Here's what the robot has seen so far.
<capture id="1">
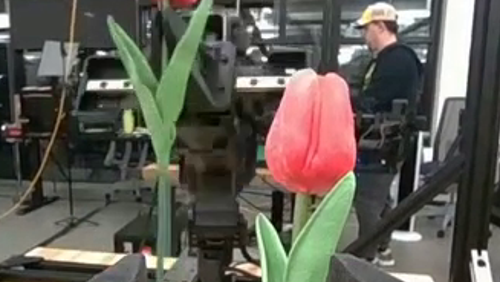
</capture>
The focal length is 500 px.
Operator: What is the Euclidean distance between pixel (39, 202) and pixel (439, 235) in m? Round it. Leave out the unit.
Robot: 3.6
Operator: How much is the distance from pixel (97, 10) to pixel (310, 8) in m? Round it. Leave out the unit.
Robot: 2.0
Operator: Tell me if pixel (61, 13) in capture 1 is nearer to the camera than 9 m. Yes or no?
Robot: Yes.
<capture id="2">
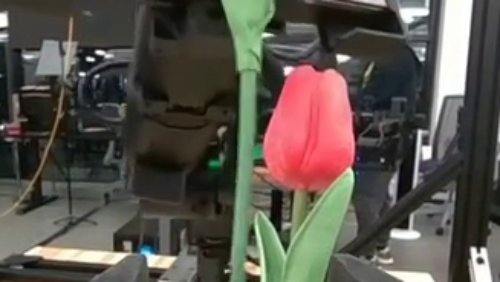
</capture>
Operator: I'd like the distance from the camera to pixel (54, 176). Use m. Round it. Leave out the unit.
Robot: 4.7
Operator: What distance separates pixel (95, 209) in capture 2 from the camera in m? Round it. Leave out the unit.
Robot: 4.5
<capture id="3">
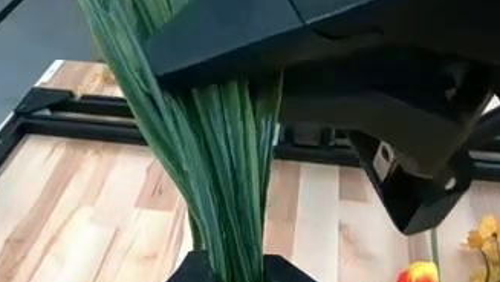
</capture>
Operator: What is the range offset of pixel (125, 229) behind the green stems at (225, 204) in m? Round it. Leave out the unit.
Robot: 0.4
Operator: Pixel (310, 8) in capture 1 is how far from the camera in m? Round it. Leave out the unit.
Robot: 4.8
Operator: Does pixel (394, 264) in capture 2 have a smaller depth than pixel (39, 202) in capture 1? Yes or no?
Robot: Yes.
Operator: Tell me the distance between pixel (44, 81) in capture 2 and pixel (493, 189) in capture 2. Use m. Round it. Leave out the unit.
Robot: 4.5
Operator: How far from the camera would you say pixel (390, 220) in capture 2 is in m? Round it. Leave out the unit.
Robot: 0.7
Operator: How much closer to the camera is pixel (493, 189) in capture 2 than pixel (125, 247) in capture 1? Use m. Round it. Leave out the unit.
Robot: 1.6
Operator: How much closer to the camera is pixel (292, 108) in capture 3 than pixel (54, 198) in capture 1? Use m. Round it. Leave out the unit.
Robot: 4.7
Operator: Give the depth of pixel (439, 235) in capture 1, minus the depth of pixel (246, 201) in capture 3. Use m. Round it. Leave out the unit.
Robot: 4.0
